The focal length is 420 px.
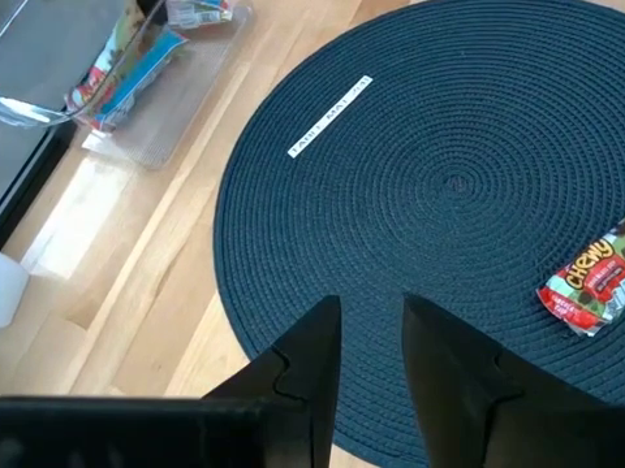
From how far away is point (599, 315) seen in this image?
223mm

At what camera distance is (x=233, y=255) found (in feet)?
1.070

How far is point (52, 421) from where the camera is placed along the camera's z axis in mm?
34

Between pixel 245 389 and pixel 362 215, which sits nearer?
pixel 245 389

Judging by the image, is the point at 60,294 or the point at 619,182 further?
the point at 60,294

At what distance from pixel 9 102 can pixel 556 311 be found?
0.394 metres

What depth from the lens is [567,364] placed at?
0.239 metres

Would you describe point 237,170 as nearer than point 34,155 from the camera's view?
Yes

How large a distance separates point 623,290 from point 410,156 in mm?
160

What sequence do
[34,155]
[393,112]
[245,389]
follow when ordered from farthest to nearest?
1. [34,155]
2. [393,112]
3. [245,389]

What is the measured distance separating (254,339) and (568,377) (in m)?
0.195

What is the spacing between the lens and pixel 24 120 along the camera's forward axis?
1.025 feet

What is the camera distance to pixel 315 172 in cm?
33.6

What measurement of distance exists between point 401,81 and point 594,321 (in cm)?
22.8

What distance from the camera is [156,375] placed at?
30.4 cm

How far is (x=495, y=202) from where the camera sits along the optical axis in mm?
287

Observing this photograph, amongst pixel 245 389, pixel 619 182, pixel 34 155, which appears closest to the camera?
pixel 245 389

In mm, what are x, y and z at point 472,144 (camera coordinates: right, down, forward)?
(117, -66, 309)

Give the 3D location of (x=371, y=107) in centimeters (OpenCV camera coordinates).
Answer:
(4.9, -10.4, 34.6)

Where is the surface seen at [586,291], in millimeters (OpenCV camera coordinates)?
(152, 32, 230)

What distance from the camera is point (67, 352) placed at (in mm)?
332

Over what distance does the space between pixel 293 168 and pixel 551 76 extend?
208 mm
